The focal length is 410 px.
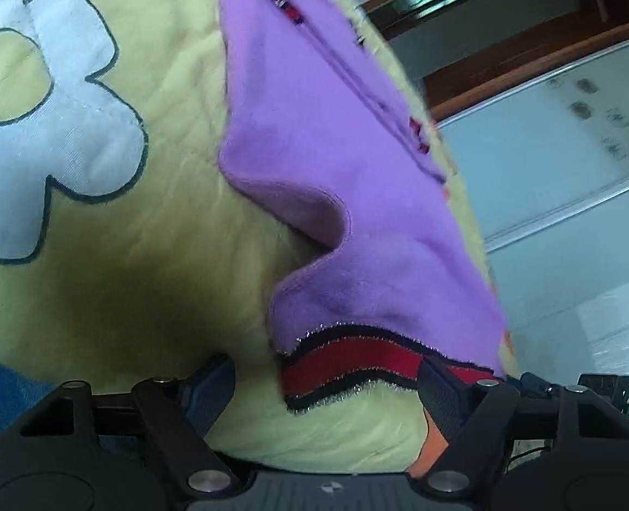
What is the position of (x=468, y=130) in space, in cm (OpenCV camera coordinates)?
(65.8, -54.3, 161.5)

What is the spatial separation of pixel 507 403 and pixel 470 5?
3.710 metres

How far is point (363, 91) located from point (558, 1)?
3217mm

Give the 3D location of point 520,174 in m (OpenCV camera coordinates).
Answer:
(0.732, -0.296, 1.308)

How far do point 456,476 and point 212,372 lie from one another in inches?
3.02

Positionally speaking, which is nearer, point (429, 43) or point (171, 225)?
point (171, 225)

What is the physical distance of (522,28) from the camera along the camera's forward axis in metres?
2.592

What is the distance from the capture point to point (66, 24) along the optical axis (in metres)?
0.101

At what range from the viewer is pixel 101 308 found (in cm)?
10.8

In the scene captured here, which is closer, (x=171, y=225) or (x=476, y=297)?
(x=171, y=225)

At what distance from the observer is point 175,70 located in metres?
0.148

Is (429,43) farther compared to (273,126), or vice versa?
(429,43)

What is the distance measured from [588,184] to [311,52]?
1.185 metres

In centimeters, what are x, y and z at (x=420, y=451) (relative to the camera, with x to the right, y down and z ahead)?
(6.7, 12.4, 23.1)

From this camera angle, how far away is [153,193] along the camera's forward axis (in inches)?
4.69

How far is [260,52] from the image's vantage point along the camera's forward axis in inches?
8.02

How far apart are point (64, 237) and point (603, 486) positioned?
0.136 meters

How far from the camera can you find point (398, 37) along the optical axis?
381.9cm

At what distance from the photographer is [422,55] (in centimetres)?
380.3

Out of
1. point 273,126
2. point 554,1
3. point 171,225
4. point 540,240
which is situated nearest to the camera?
point 171,225

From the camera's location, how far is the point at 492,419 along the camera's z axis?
7.5 cm

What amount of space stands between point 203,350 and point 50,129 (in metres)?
0.084

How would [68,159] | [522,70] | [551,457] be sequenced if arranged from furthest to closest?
1. [522,70]
2. [68,159]
3. [551,457]
